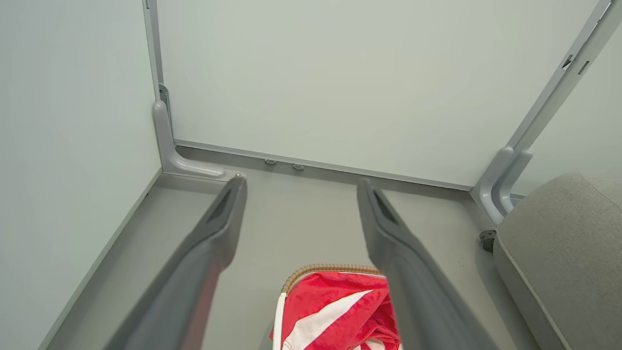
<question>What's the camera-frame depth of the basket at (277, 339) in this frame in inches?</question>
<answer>13.6 inches</answer>
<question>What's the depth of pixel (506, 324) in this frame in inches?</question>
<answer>24.5 inches</answer>
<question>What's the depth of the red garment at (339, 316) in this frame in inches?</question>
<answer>16.5 inches</answer>
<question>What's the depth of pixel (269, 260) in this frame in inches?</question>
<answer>24.7 inches</answer>
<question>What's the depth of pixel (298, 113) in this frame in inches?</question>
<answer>28.8 inches</answer>
